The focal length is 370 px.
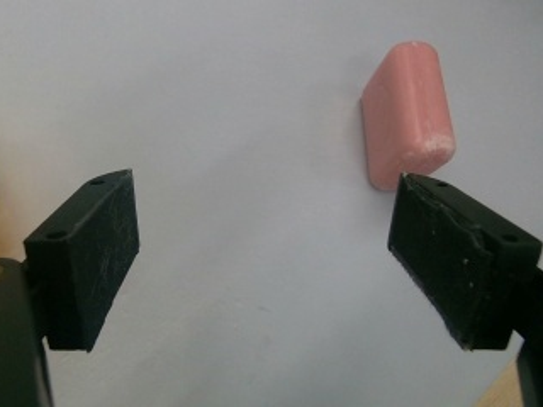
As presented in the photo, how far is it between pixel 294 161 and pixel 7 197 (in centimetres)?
17.4

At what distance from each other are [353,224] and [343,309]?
52mm

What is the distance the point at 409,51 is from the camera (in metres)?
0.22

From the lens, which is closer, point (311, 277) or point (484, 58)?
point (311, 277)

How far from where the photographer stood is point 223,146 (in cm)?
23.6

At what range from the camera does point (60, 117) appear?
224 millimetres

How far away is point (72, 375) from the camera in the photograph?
0.583 ft

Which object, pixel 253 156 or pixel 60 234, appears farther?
pixel 253 156

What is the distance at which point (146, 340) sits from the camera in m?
0.19

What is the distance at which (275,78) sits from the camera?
0.26 metres

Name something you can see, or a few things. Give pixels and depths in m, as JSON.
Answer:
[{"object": "pink block", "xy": [406, 114], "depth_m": 0.205}]

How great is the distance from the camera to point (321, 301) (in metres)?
0.21

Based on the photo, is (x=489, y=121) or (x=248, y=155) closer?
(x=248, y=155)

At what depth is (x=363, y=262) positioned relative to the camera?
0.739 ft

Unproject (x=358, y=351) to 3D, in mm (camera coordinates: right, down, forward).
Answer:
(48, 82, 206)

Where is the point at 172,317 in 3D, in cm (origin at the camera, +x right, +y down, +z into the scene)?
(-5.4, 6.2, 19.5)

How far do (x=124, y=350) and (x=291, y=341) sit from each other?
88 millimetres

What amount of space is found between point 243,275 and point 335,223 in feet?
0.22
